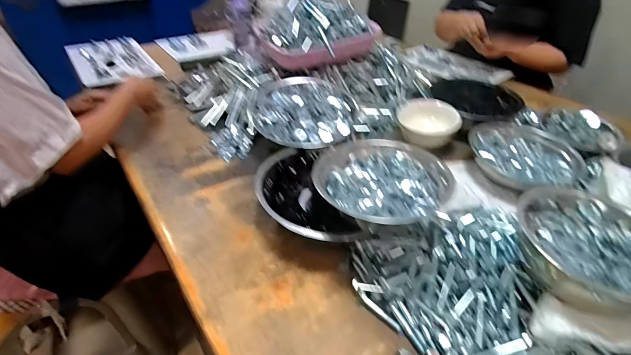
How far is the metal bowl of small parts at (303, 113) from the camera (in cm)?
81.3
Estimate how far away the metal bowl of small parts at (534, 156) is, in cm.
74.8
